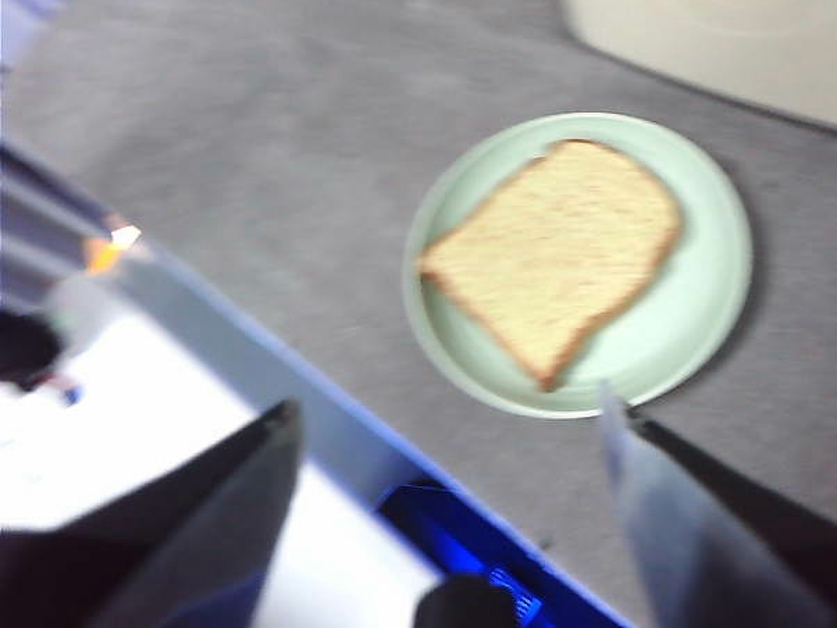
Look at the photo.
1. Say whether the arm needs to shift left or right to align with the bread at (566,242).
right
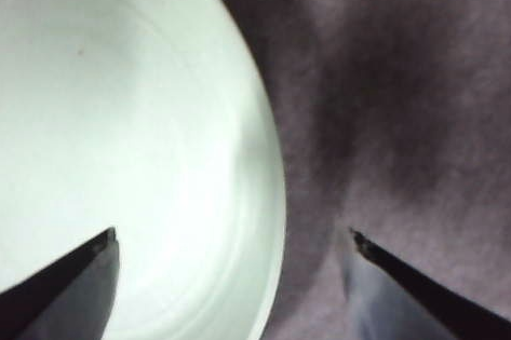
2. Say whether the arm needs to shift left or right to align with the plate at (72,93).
left
